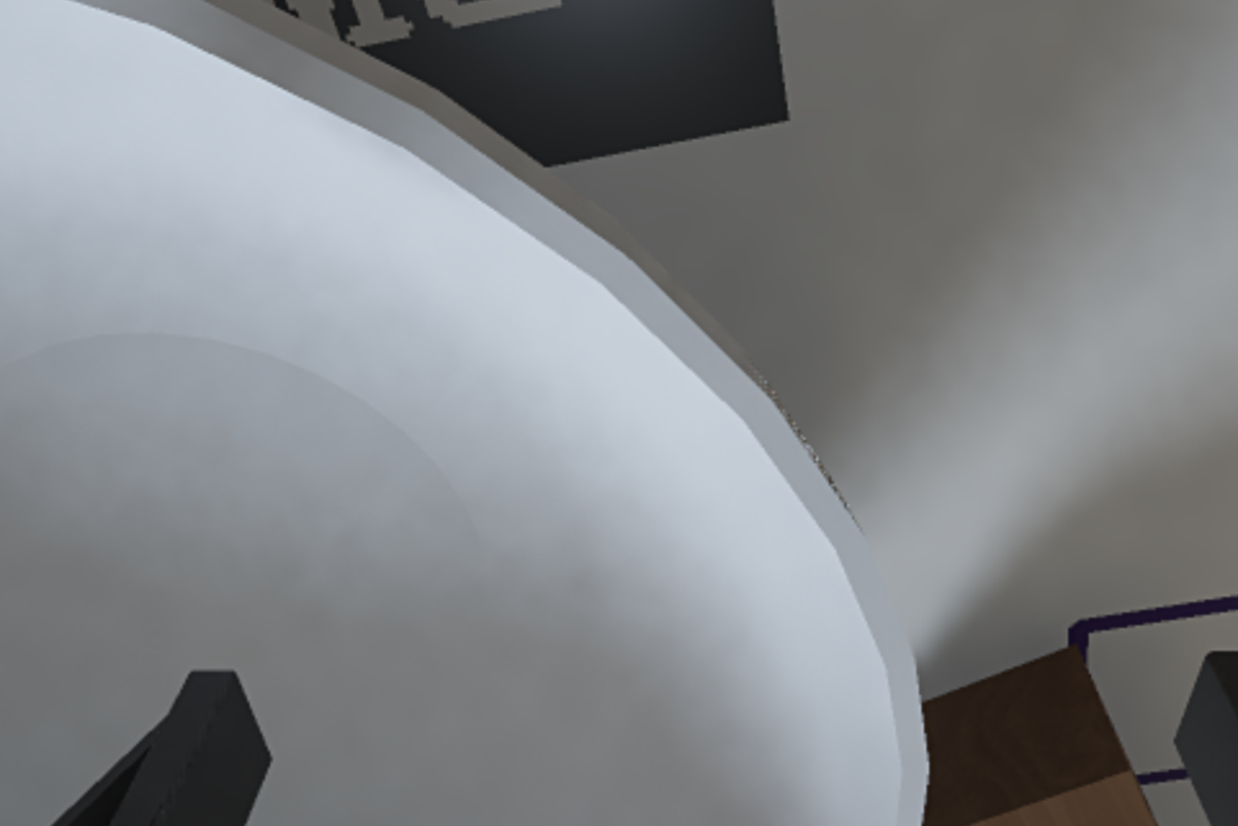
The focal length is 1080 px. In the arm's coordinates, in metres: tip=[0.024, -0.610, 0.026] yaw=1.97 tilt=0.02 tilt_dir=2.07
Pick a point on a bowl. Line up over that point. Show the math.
Bowl: at (395, 575)
Going straight down, the gripper lands at: (715, 527)
Error right in the image ≈ -0.049 m
Error up in the image ≈ -0.021 m
Image right, in the arm's axes = (cos(yaw), sin(yaw)) = (cos(1.97), sin(1.97)) = (-0.389, 0.921)
Image up, in the arm's axes = (-sin(yaw), cos(yaw)) = (-0.921, -0.389)
Move = error right * image right + error up * image up = -0.049 * (-0.389, 0.921) + (-0.021) * (-0.921, -0.389) = (0.038, -0.037) m
New position = tip + move = (0.024, -0.610) + (0.038, -0.037) = (0.062, -0.647) m
Length of the move = sqrt(0.038^2 + (-0.037)^2) = 0.053 m
Lined up before moving (within 0.02 m)? 0.053 >= 0.02, so no
